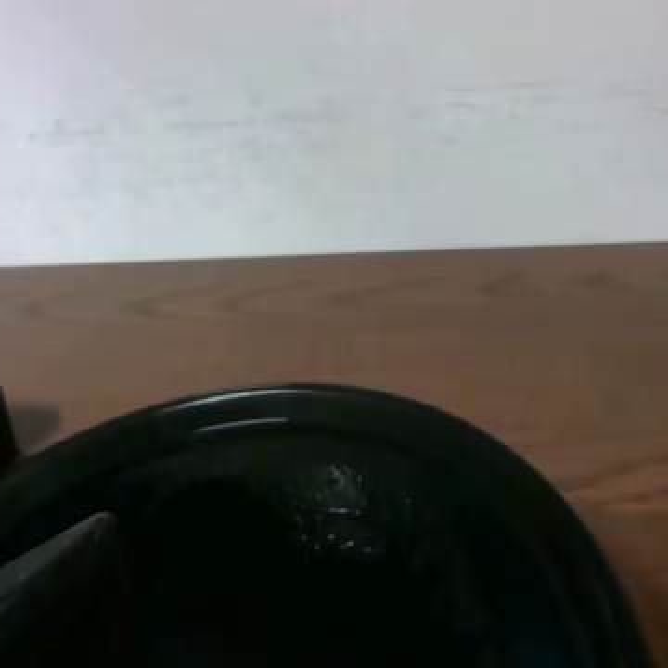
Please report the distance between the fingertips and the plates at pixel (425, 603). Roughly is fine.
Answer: 21 cm
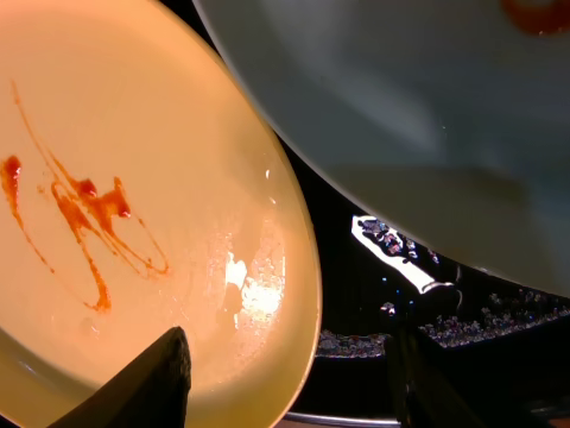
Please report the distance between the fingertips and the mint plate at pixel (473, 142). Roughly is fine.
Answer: 7 cm
